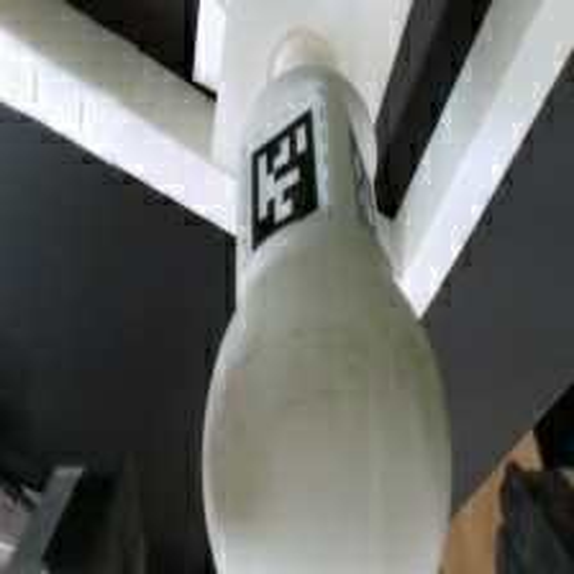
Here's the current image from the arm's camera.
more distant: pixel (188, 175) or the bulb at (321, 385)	pixel (188, 175)
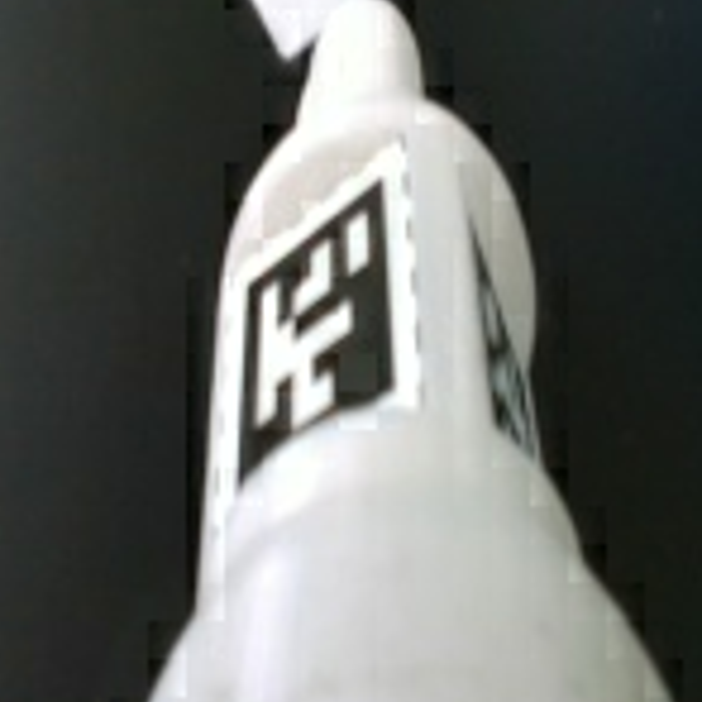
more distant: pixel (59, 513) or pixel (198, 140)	pixel (198, 140)
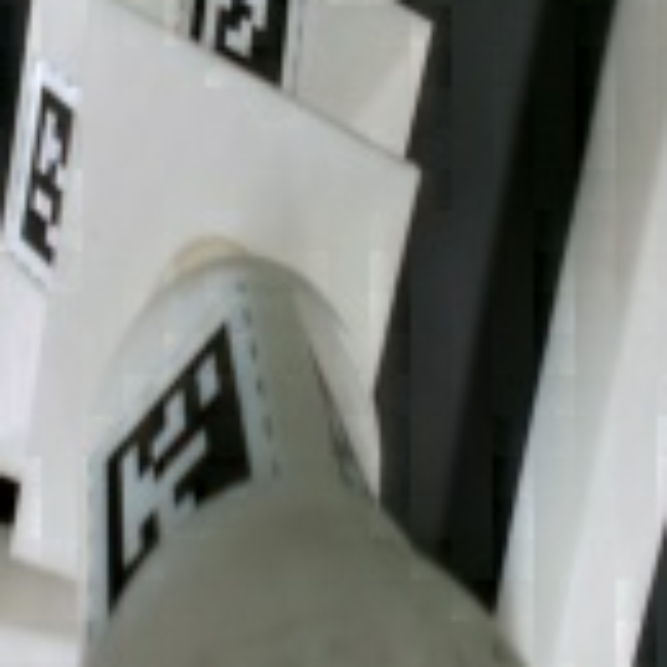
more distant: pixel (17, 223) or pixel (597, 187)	pixel (597, 187)
